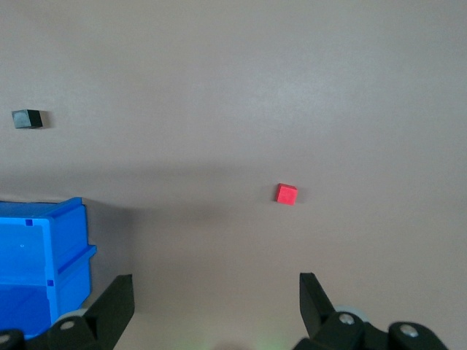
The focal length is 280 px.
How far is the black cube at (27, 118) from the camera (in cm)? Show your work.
Actual size ≈ 3.9 cm
Opposite edges: (27, 109), (27, 128)
Apparent size = 128 - 109 = 19 px
Depth = focal length · actual size / apparent size = 280 · 3.9 / 19 = 57.5 cm
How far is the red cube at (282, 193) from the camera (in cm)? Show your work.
Actual size ≈ 4.3 cm
Opposite edges: (275, 192), (296, 196)
Apparent size = √((296 - 275)² + (196 - 192)²) = 21 px
Depth = focal length · actual size / apparent size = 280 · 4.3 / 21 = 57.3 cm
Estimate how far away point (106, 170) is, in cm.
62.8
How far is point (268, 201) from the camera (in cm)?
62.3
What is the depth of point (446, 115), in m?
0.57
